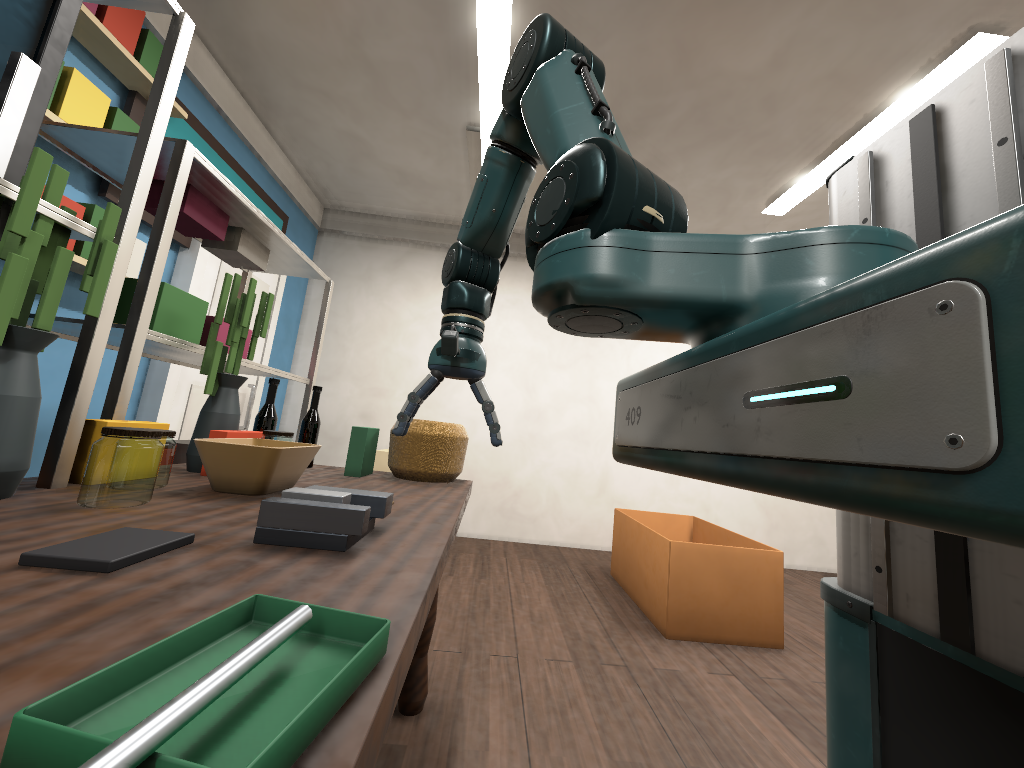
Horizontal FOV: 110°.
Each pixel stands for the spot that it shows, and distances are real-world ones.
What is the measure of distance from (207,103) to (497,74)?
75.15 inches

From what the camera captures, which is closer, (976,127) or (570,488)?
(976,127)

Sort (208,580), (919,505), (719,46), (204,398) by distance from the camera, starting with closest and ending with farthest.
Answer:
1. (919,505)
2. (208,580)
3. (719,46)
4. (204,398)

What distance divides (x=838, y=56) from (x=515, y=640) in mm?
3486

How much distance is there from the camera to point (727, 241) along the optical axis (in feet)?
0.760

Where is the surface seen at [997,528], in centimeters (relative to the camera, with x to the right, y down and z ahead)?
(10.8, 3.2, 8.1)

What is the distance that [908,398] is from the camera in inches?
3.87

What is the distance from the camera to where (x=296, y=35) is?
212.1 centimetres

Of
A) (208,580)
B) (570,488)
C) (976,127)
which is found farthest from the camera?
(570,488)

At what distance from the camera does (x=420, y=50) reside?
2130mm

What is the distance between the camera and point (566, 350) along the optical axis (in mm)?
3837

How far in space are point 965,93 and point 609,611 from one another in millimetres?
2590

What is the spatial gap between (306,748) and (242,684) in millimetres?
82

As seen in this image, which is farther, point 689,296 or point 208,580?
point 208,580

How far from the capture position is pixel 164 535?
0.508m

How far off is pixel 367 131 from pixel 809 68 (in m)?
2.855

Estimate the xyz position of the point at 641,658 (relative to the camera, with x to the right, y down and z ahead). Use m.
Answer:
(0.637, 1.351, 1.785)

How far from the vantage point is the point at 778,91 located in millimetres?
2142

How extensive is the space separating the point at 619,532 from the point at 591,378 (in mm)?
1563

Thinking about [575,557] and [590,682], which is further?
[575,557]

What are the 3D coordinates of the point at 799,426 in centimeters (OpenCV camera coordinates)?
(10.5, 1.5, 13.2)

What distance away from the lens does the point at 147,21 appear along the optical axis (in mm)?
1909

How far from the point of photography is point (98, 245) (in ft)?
2.408
